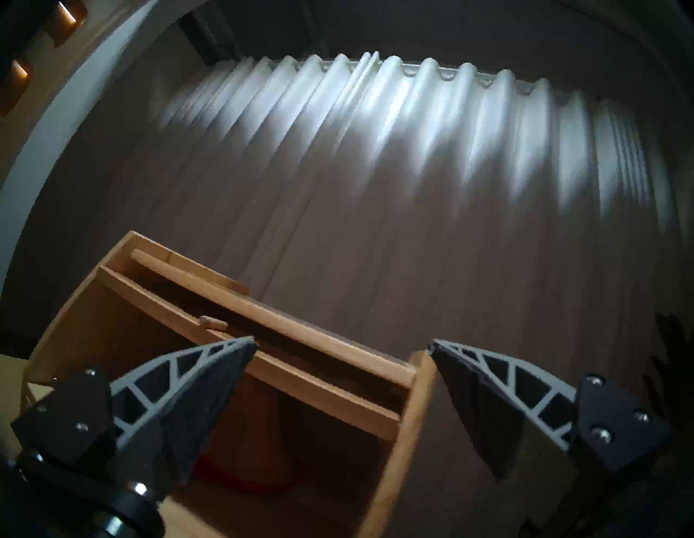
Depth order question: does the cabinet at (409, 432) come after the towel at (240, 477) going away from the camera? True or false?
False.

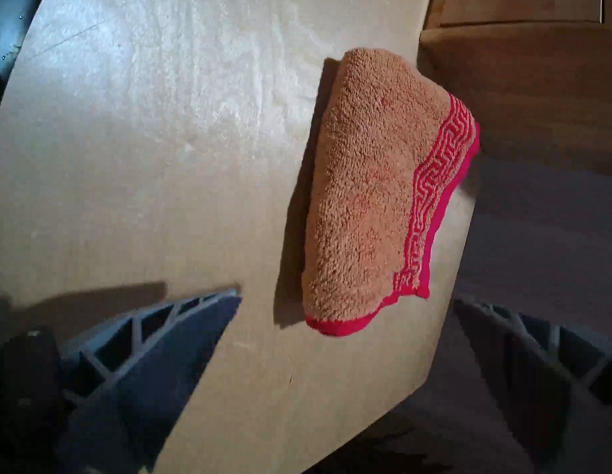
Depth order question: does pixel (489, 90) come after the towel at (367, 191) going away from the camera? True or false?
True.

